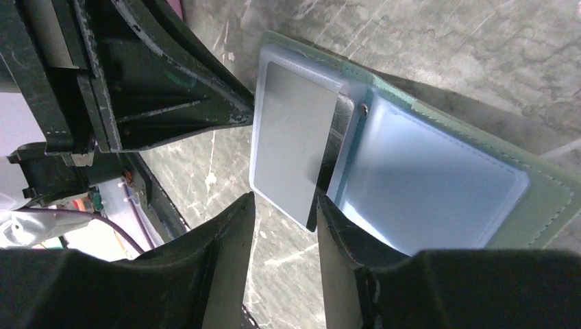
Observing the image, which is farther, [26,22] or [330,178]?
[330,178]

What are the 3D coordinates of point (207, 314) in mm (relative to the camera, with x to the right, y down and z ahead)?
(-21, 37, 71)

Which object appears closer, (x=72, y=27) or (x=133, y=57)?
(x=72, y=27)

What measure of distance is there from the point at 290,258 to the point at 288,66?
14.9 cm

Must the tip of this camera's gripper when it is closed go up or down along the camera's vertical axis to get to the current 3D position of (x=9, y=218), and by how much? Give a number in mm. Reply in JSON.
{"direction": "down", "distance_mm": 213}

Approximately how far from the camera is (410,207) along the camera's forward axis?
12.7cm

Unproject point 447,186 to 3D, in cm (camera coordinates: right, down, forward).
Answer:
(5.8, 0.9, 11.4)

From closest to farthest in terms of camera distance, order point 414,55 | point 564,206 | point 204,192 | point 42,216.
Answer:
point 564,206 → point 414,55 → point 204,192 → point 42,216

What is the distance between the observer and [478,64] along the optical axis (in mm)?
103

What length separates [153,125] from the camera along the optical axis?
167 millimetres

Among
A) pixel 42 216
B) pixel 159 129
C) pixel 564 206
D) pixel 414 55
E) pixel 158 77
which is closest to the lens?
pixel 564 206

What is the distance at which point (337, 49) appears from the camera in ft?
0.466

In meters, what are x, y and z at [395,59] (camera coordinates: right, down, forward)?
(0.042, -0.043, 0.124)

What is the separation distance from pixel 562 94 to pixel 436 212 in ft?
0.183

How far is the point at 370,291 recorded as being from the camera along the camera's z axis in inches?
1.88

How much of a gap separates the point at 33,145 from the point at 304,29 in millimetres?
450

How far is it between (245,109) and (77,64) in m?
0.084

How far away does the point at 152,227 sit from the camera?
536 mm

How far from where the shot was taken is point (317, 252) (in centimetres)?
20.5

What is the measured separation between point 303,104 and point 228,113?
53mm

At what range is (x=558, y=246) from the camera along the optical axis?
4.05 inches

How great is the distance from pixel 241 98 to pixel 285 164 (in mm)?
48

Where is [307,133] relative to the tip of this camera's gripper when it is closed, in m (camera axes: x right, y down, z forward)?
(0.012, -0.034, 0.003)

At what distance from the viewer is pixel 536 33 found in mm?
90

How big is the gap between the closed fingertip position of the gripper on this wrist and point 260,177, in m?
0.046

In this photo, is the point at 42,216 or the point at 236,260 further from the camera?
the point at 42,216

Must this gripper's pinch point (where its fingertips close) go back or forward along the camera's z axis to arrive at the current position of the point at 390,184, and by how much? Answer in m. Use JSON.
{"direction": "back", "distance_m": 0.019}
